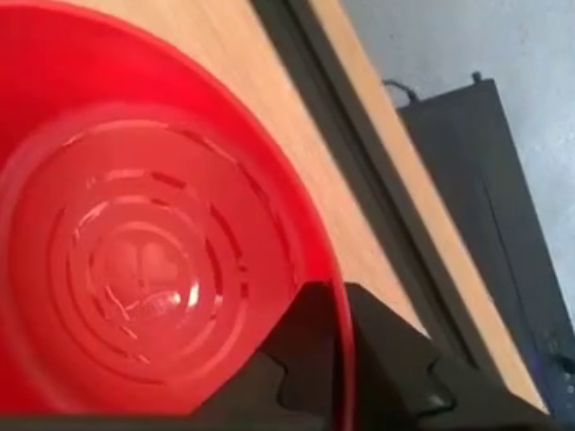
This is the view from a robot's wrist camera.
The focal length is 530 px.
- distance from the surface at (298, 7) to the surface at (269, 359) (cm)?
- My estimate is 14.6 cm.
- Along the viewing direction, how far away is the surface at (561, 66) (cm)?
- The surface at (561, 66) sits about 111.4 cm away.
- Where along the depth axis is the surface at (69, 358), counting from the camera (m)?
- 0.155 m.
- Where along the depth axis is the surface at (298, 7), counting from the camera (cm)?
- It's 18.4 cm away.
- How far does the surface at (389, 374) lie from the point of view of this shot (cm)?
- Roughly 6.9 cm.
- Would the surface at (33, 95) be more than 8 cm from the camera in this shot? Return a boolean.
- true
